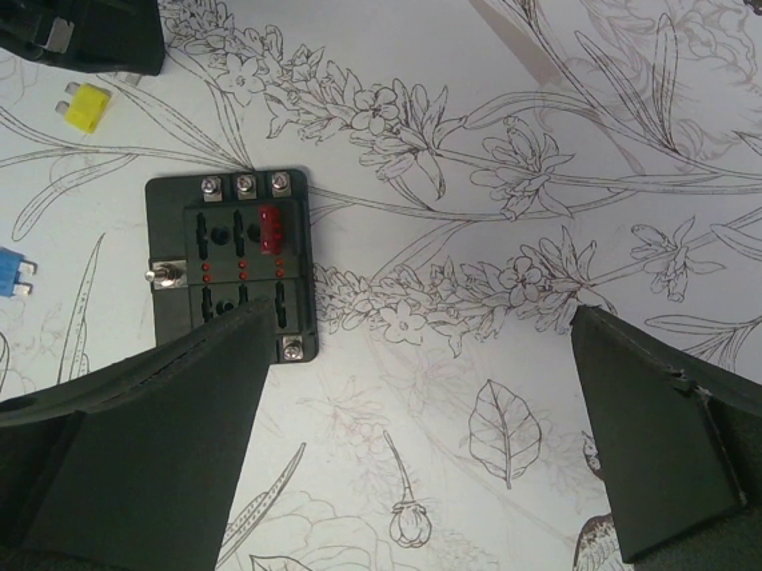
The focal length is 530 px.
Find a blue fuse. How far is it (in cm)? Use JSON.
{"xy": [14, 264], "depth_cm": 23.1}
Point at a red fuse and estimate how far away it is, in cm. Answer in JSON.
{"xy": [271, 216], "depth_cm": 20.8}
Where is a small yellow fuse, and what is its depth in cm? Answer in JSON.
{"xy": [87, 104], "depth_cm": 23.0}
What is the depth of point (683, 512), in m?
0.086
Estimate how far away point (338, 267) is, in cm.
23.6
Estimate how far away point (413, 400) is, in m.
0.237
